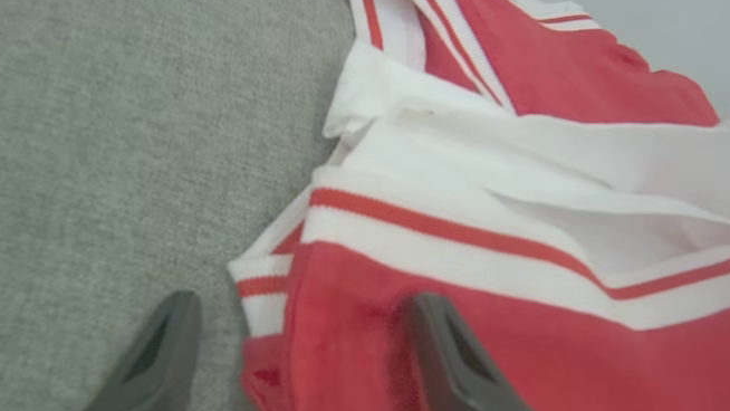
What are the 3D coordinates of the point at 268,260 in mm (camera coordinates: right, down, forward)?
(-19, 11, 105)

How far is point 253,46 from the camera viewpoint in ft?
0.509

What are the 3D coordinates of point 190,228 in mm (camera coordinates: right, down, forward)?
(-35, 4, 106)

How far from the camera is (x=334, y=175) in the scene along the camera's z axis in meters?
0.113

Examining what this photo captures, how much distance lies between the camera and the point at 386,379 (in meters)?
0.101

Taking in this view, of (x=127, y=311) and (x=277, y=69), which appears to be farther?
(x=277, y=69)

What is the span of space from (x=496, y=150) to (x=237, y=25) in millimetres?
80

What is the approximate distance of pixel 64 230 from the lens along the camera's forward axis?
0.091 m

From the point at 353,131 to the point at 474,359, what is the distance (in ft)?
0.216

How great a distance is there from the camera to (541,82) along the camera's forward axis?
0.719ft

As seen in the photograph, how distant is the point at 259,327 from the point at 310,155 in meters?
0.053

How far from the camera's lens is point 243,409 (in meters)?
0.090

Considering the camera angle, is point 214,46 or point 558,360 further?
point 214,46

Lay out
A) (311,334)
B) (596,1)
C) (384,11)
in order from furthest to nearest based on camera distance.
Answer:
(596,1)
(384,11)
(311,334)

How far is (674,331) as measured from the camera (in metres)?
0.156

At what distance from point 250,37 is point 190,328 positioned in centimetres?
9.7

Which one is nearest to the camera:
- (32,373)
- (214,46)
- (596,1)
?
(32,373)

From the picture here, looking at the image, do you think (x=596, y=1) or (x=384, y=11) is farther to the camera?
(x=596, y=1)

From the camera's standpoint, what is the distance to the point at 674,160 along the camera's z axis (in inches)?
6.81

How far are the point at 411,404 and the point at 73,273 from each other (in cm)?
6.7

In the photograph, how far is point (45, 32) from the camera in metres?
0.117

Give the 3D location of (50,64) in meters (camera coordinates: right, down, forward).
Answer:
(-0.067, -0.031, 0.112)

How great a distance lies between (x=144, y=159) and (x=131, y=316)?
1.45 inches
